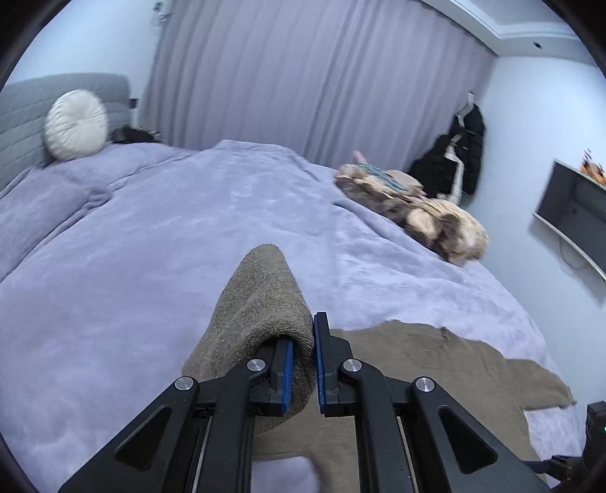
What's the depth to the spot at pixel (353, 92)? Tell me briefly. 1.37 meters.
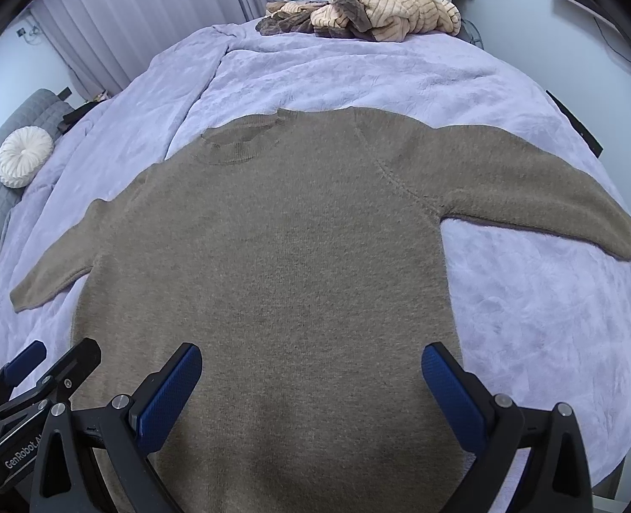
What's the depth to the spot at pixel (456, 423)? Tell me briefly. 0.07 meters.
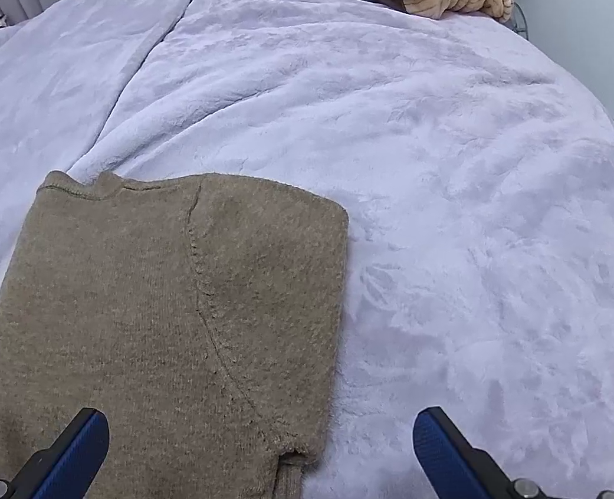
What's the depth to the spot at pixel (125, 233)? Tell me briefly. 0.23 meters.
